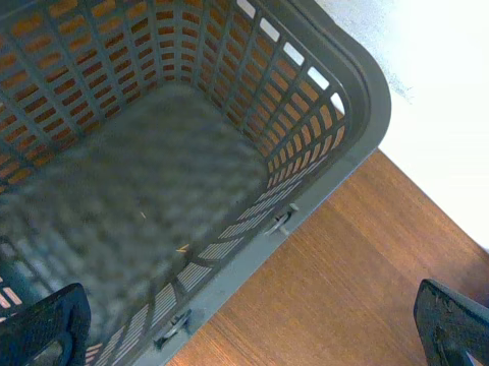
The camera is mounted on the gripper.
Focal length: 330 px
fingertips—the basket at pixel <62, 75> distance?
Answer:
approx. 0.360 metres
